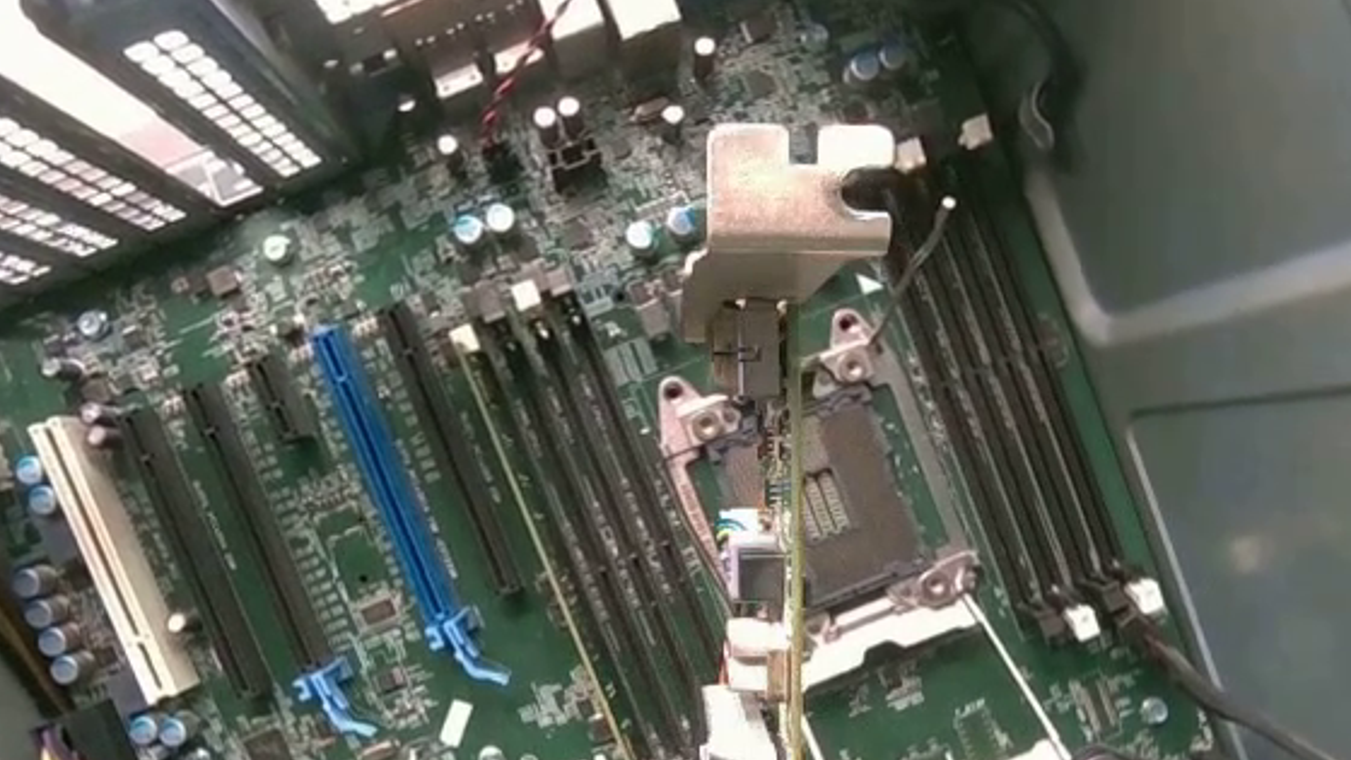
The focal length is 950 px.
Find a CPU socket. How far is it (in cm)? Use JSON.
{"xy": [869, 498], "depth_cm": 28.6}
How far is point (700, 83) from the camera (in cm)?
28.0
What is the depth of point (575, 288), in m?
0.280
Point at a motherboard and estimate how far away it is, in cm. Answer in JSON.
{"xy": [406, 570], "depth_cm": 27.6}
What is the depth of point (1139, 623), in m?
0.275
